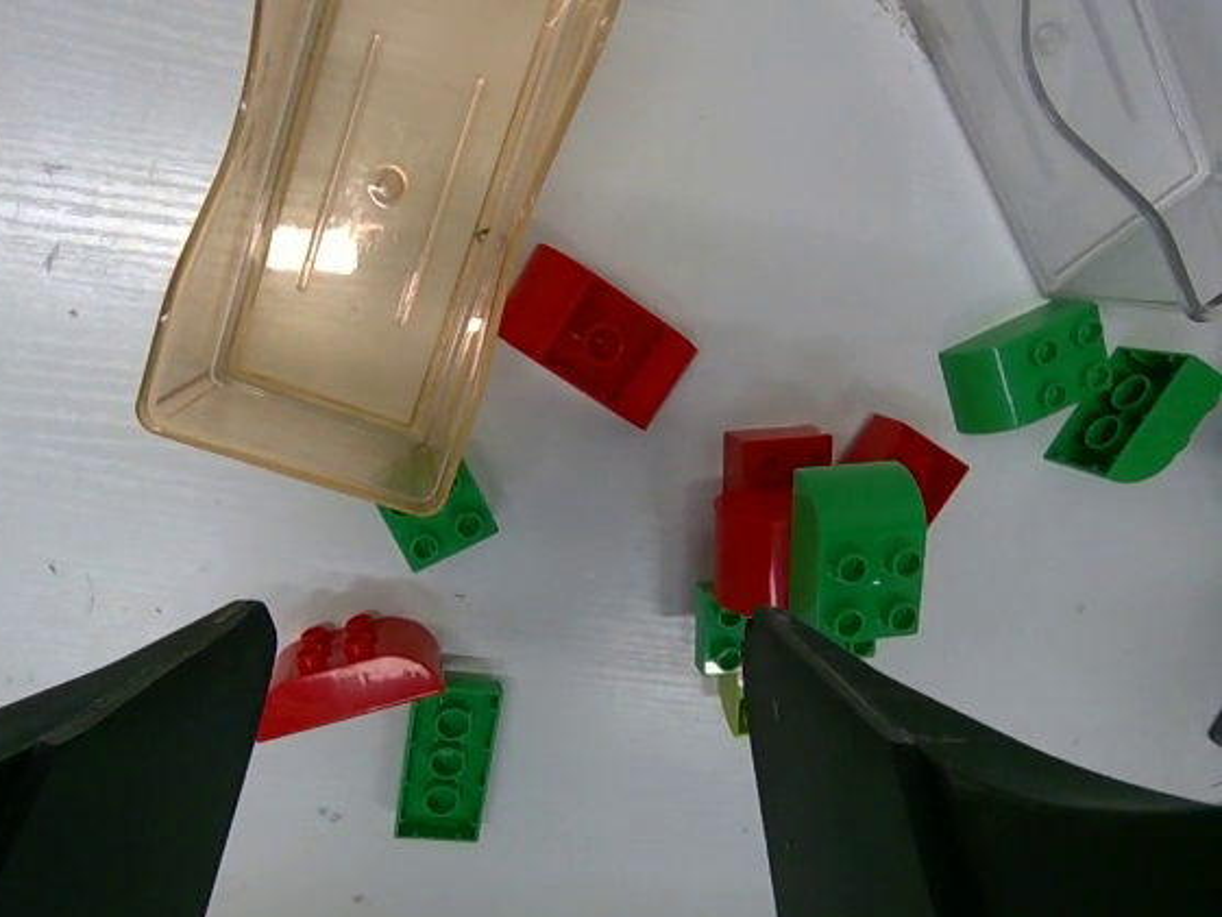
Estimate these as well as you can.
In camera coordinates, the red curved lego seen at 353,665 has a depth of 27.4 cm.
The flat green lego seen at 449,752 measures 3.1 cm across.
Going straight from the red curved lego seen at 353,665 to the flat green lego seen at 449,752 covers 6.1 cm.
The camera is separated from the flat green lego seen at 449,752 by 31.2 cm.
